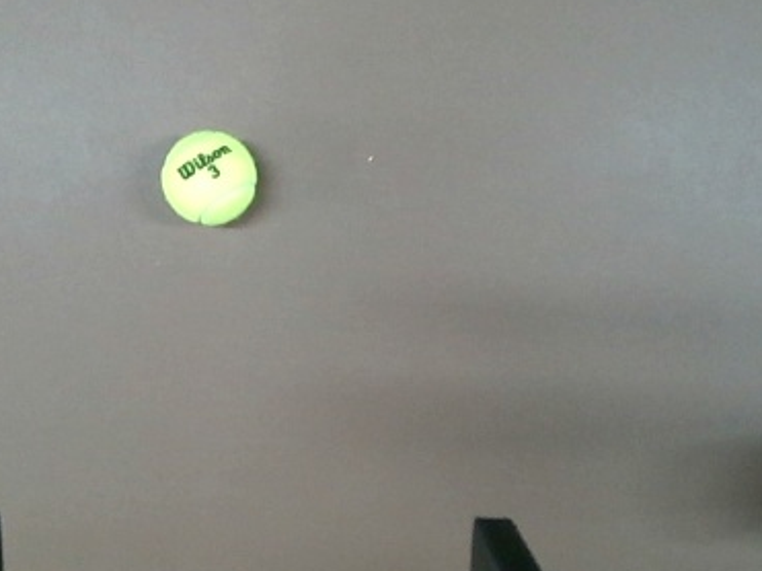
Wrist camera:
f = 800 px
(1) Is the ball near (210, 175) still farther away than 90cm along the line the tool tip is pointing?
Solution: no
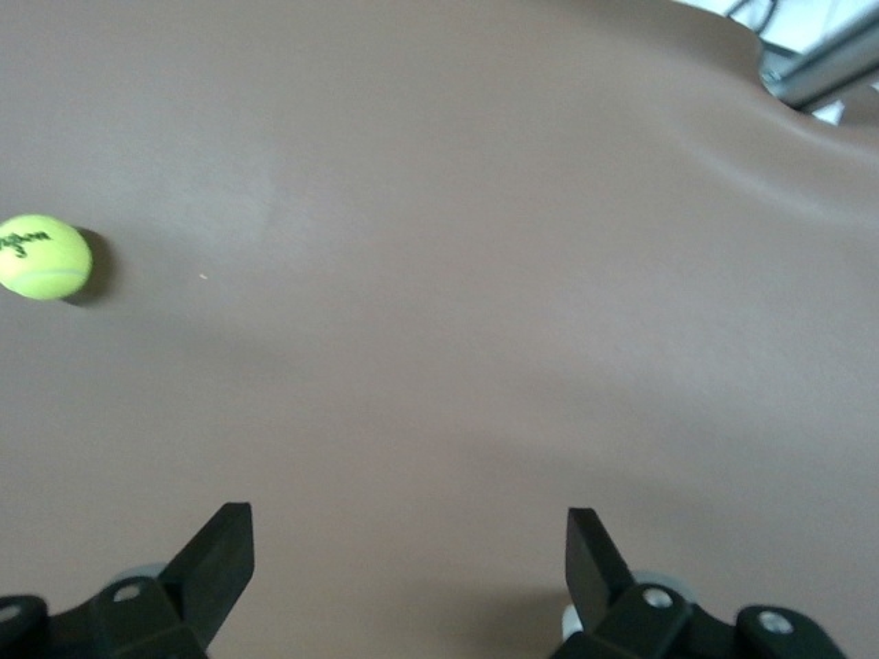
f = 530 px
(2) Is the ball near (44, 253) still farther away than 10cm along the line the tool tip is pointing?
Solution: yes
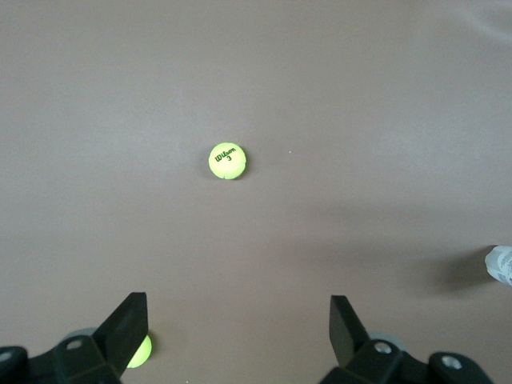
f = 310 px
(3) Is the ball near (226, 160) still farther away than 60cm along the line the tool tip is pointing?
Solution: no
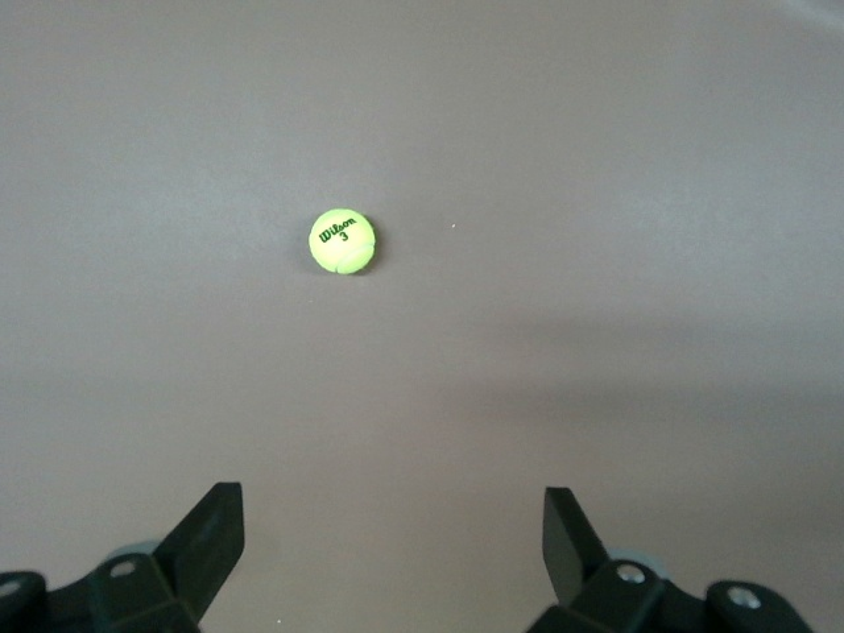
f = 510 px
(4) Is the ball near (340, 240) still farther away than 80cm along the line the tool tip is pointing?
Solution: no
